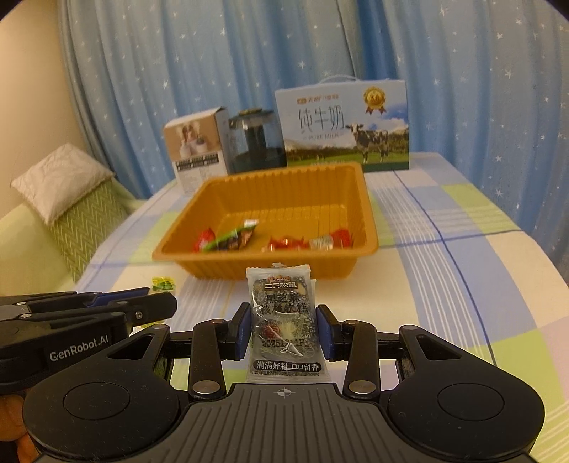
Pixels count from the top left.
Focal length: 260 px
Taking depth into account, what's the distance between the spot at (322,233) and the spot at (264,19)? Somewhere around 72.6 cm.
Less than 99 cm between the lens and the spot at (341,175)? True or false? True.
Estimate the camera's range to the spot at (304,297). Depth: 14.2 cm.
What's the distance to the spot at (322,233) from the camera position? Maybe 39.0 cm.
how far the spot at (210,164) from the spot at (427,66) My estimate is 63.7 cm.
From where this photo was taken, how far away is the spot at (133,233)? 51.6 cm from the camera.
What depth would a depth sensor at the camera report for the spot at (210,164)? Close to 58.6 cm.
